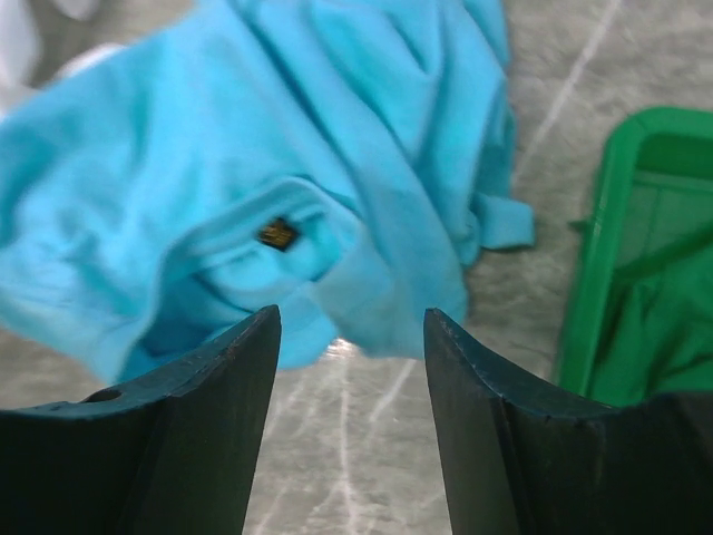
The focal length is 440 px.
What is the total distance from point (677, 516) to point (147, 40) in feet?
0.904

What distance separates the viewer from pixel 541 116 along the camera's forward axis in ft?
0.797

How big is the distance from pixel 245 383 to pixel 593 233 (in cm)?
15.5

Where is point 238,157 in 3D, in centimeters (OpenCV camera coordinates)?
(-5.9, -5.0, 20.4)

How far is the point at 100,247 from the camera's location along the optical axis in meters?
0.233

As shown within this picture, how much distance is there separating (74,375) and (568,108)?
35.7cm

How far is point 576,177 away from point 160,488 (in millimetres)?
245

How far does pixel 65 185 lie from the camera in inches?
9.20

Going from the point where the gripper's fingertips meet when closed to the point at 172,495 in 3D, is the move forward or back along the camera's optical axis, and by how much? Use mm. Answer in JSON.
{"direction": "back", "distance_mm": 78}

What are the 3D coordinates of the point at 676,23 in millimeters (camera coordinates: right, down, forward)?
(165, -128, 230)

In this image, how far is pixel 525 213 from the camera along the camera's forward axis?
0.727ft

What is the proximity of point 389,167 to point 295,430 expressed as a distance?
181mm

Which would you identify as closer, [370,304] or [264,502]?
[370,304]

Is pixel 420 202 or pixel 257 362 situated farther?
pixel 420 202

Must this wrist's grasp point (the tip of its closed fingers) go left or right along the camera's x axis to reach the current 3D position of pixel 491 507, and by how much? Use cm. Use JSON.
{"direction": "right", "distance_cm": 2.6}

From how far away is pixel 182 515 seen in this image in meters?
0.077

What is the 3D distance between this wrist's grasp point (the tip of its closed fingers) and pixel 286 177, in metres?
0.077

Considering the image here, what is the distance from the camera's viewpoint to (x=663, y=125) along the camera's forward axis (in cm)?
17.9

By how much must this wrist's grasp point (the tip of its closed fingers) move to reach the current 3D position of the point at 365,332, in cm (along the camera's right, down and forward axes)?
(0.6, 1.1, 4.0)

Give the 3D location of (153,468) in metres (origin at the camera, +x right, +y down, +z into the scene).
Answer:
(-0.031, 0.030, 0.064)

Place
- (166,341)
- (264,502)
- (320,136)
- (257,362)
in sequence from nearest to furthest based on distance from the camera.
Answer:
(257,362) → (320,136) → (166,341) → (264,502)

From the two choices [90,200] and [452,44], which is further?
[90,200]

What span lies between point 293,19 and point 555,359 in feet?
0.731

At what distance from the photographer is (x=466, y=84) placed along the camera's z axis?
195 millimetres

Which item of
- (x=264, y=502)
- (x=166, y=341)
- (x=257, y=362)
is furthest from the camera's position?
(x=264, y=502)

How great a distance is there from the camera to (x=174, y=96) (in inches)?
8.84

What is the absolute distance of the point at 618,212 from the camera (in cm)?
18.3
